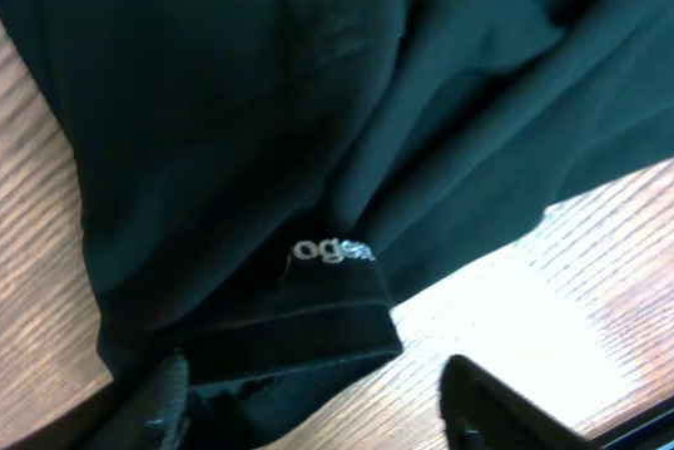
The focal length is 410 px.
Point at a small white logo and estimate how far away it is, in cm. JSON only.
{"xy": [332, 250], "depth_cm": 12.2}
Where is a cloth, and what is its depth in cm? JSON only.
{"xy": [330, 123], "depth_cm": 10.9}
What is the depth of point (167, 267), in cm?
12.6
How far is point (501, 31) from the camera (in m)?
0.111
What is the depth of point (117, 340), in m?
0.141
